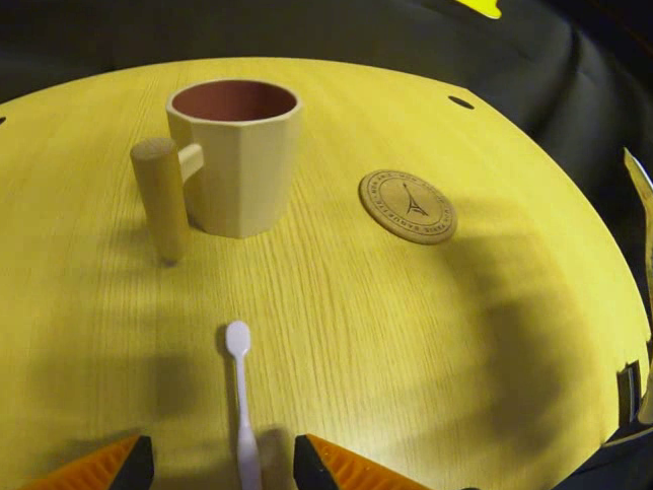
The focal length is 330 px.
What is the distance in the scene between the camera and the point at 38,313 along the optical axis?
146 mm

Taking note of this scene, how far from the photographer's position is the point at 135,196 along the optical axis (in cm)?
22.6

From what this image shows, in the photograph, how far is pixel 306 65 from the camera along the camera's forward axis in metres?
0.483

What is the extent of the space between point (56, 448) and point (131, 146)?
302 mm

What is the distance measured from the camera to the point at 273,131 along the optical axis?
167mm

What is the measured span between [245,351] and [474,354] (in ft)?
0.533

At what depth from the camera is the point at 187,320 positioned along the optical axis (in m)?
0.174

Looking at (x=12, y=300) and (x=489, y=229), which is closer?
(x=12, y=300)

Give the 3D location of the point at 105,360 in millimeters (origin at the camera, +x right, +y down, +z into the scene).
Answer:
(-125, 74, 144)

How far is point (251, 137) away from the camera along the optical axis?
16.2 centimetres

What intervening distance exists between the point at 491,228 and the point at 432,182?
0.078 meters

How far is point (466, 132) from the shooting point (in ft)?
1.437

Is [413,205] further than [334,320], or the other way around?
[413,205]

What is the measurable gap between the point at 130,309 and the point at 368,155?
270mm

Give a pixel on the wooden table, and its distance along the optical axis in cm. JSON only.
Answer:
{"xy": [2, 333], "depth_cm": 12.7}

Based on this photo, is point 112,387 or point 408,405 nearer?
point 112,387

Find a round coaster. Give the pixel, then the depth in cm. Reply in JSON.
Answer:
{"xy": [407, 206], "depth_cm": 28.0}

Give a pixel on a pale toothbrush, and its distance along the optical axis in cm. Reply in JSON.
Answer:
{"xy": [245, 455], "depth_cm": 12.9}

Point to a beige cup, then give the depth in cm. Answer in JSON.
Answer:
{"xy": [241, 160], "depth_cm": 17.2}

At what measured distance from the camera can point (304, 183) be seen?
0.273 meters

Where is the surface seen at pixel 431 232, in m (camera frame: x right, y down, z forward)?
(0.090, -0.014, 0.267)
